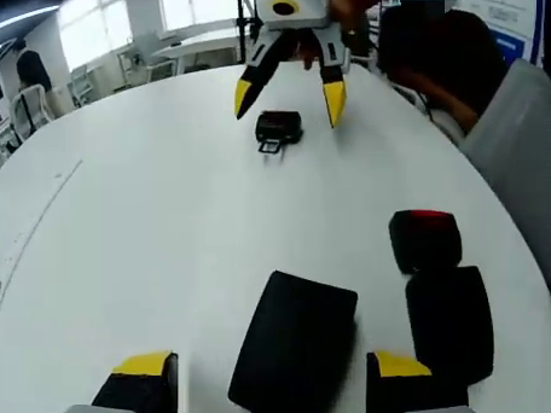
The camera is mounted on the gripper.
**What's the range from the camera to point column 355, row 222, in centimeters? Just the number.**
19.9

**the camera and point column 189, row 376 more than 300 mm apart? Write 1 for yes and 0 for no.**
0

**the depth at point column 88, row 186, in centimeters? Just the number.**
27.0

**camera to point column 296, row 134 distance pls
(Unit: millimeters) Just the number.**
282

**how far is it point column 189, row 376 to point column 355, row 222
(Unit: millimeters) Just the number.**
164

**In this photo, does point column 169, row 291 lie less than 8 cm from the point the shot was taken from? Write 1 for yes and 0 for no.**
0

